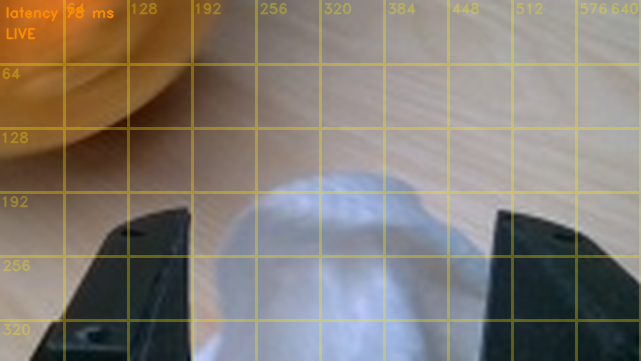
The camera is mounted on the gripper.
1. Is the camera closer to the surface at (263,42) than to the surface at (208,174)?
nope
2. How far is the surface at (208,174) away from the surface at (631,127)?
10.8 centimeters
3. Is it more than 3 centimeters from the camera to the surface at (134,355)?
yep
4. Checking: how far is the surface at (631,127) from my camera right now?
20.6 centimeters
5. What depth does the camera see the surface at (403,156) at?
21.0 centimeters
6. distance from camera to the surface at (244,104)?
23.2 centimeters
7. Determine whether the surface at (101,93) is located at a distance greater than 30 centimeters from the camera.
nope
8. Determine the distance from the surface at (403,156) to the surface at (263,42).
6.7 centimeters
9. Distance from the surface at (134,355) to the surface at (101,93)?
12.2 centimeters
